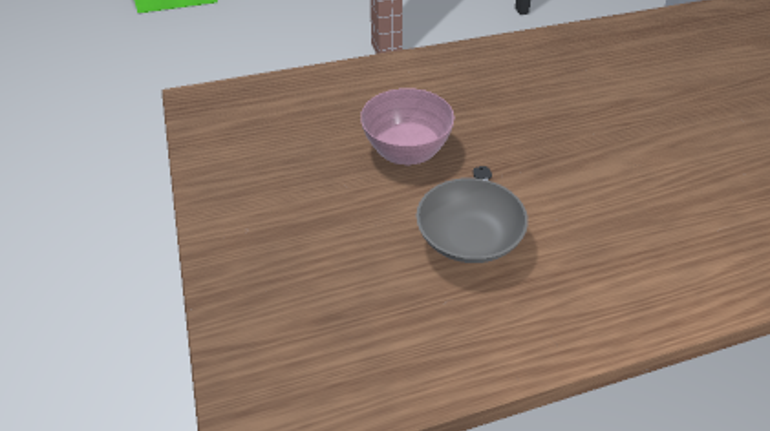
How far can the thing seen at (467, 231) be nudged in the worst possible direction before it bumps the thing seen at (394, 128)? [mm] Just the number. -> 54
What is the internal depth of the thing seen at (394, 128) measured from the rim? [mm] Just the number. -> 40
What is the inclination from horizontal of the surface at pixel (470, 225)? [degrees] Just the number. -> 0
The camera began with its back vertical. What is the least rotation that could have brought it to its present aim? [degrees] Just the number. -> 46
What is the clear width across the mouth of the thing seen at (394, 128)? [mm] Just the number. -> 106
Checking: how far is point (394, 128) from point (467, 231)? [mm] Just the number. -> 189
